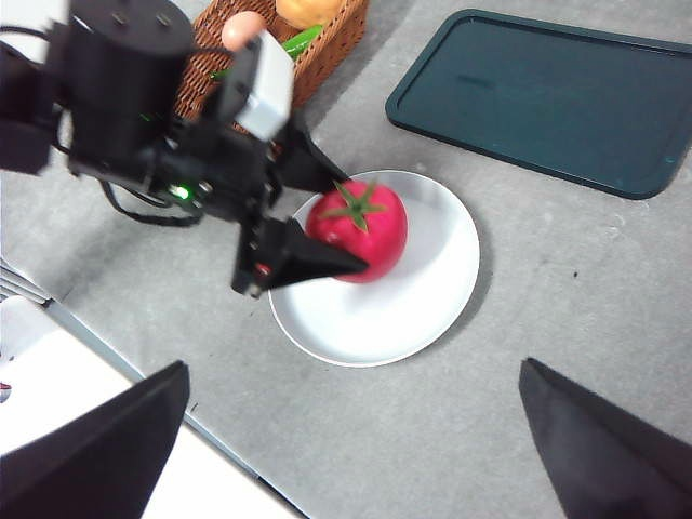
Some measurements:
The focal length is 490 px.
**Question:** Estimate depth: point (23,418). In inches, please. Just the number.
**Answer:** 18.5

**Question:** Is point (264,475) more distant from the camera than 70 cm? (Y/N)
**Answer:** N

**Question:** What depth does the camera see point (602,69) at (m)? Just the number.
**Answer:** 0.446

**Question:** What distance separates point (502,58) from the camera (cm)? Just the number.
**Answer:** 49.0

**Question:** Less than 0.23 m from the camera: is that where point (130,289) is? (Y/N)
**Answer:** N

